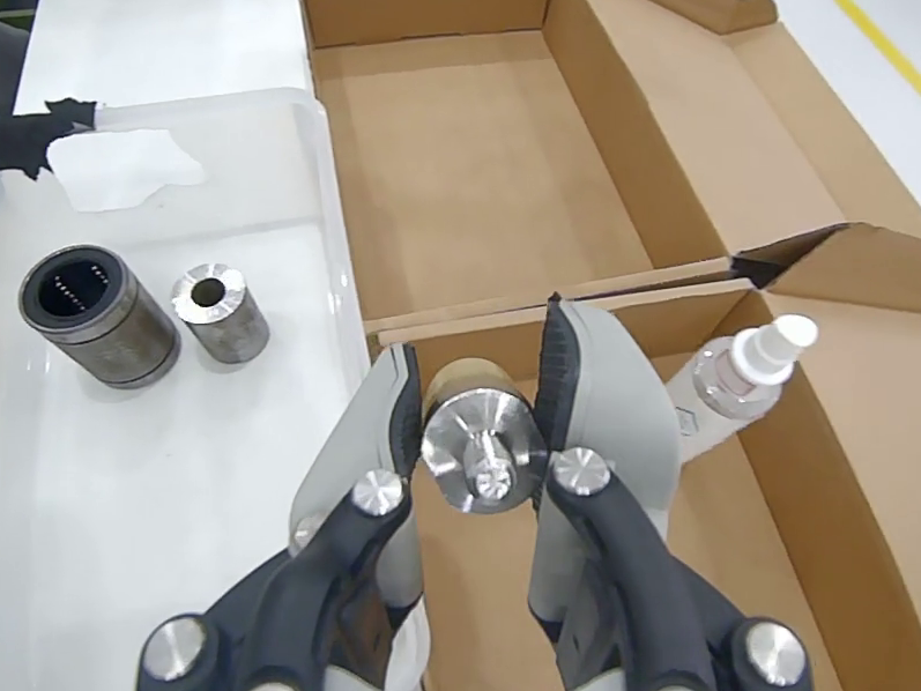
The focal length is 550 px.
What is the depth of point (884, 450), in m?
0.277
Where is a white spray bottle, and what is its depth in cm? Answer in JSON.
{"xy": [744, 369], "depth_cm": 22.2}
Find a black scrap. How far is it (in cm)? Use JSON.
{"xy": [27, 138], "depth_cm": 27.4}
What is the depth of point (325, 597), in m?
0.072
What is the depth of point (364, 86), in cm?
43.7
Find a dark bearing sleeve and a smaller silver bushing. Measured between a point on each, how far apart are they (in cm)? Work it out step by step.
Dark bearing sleeve: pixel (96, 314), depth: about 25.9 cm
Smaller silver bushing: pixel (218, 314), depth: about 28.6 cm
Gap in the image plane: about 4.6 cm
Depth gap = 28.6 - 25.9 = 2.7 cm
Straight-line distance = sqrt(gap in the image plane^2 + depth gap^2) = sqrt(4.6^2 + 2.7^2) = 5.3 cm
